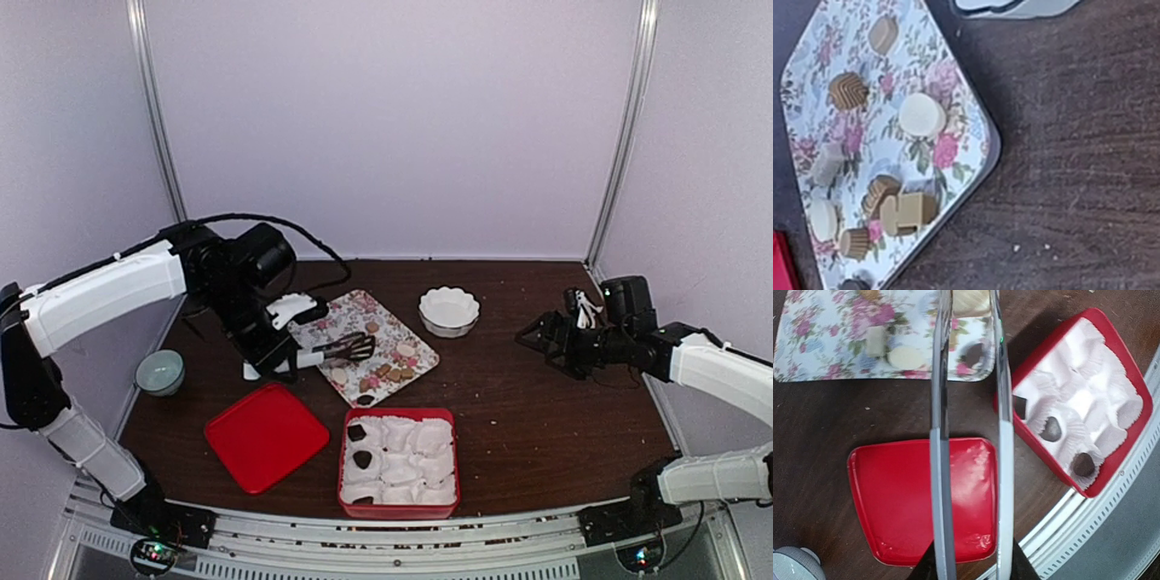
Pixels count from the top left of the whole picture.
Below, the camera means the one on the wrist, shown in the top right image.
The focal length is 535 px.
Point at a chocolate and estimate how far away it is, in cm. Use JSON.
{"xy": [920, 115], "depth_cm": 33.8}
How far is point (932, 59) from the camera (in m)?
0.36
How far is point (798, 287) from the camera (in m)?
0.47
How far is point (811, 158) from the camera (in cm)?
47.6
